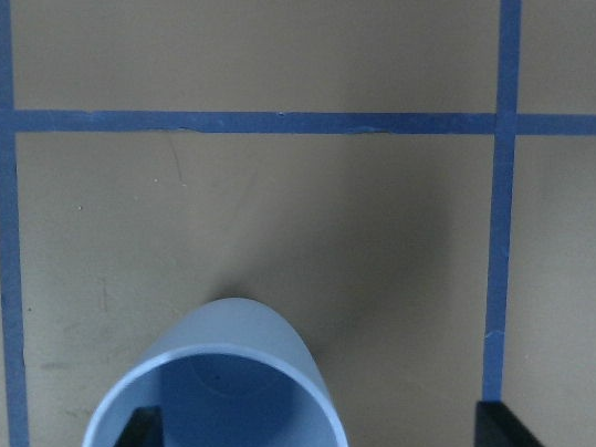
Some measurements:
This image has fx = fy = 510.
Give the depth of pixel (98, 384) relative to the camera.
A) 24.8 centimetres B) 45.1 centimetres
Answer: A
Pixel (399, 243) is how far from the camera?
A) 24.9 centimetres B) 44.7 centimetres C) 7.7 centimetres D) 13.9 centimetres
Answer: A
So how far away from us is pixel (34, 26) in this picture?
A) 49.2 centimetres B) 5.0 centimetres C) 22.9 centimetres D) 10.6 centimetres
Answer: C
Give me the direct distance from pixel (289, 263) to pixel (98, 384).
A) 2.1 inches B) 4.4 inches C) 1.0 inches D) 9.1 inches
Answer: B
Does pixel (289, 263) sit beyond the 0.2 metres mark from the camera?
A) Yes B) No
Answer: A
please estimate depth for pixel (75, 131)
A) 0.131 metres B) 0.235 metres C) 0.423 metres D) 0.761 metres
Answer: B
